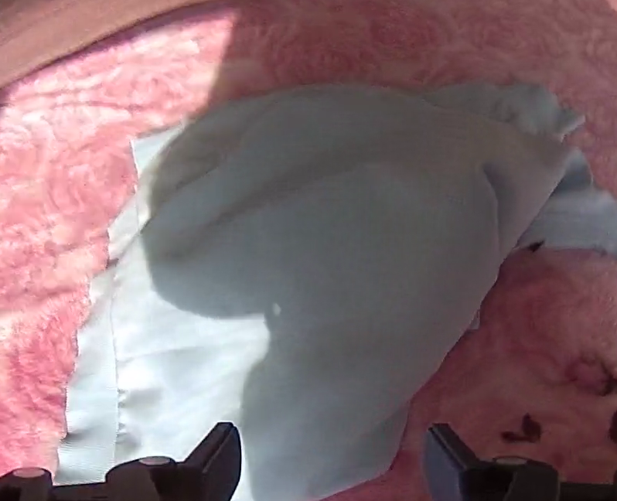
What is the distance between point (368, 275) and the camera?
382 mm

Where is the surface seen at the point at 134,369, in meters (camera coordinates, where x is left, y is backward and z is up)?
(0.123, -0.384, -0.082)

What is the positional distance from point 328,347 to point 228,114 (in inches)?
11.70

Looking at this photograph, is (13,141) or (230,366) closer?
(230,366)

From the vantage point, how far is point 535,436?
366 millimetres

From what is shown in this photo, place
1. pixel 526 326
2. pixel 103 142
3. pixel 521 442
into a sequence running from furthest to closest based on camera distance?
pixel 103 142
pixel 526 326
pixel 521 442

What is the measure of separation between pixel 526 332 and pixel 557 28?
44.7 centimetres

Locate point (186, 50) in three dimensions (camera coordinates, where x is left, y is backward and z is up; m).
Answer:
(0.150, -0.664, 0.246)

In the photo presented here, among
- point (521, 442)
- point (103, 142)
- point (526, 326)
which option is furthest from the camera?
point (103, 142)

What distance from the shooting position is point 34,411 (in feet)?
1.359

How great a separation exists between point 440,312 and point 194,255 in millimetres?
175

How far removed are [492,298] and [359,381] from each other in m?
0.134

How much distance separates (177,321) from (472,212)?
21.9cm

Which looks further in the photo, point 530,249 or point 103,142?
point 103,142

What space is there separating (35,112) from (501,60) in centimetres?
55.8

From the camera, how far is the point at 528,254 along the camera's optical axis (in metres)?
0.451

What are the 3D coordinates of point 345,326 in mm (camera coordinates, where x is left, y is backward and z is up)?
(-25, -378, -50)

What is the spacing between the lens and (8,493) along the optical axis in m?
0.082

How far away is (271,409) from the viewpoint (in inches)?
14.71

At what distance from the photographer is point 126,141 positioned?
0.586 m

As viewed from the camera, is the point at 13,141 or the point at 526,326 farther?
the point at 13,141

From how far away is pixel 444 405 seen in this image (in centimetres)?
38.8

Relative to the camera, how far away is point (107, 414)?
0.386 metres
